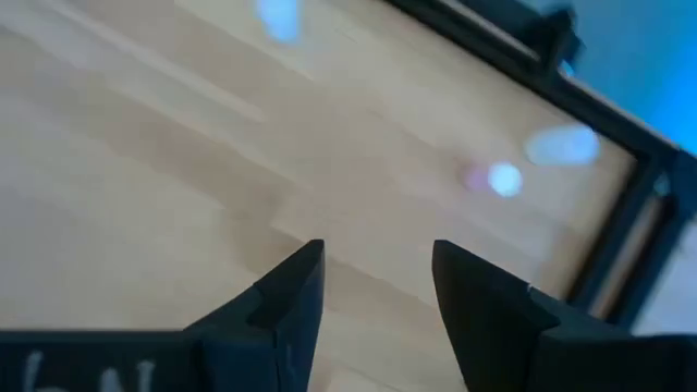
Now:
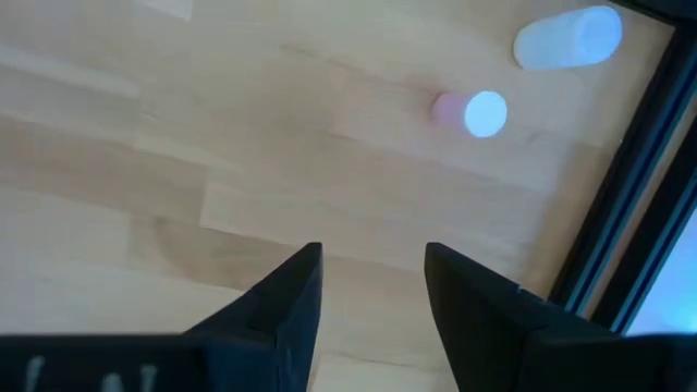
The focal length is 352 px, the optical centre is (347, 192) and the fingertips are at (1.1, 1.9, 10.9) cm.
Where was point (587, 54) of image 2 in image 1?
[575, 158]
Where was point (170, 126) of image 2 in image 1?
[271, 145]
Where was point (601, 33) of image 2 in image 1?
[584, 145]
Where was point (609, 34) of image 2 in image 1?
[589, 146]
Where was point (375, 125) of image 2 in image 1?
[417, 176]
